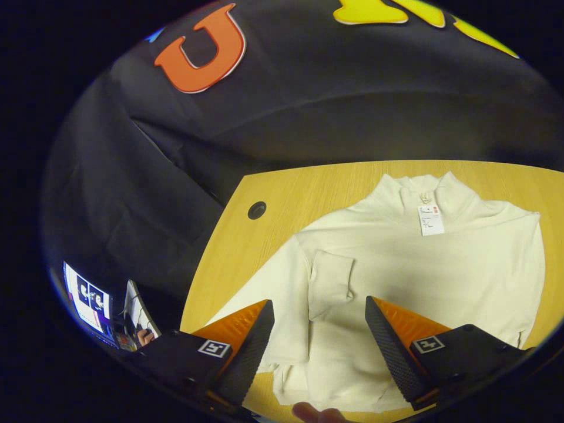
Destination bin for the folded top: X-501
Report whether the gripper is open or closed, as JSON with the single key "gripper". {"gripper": "open"}
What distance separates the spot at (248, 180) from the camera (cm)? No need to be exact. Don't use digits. Fifty-six centimetres.
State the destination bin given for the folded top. X-501
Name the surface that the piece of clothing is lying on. a light wooden table
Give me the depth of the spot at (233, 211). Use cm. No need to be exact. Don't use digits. Fifty centimetres.
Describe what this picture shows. A gripper with black and orange jaws is above a cream long-sleeved top spread on a light wooden table, with black fabric and colourful letter shapes behind it.
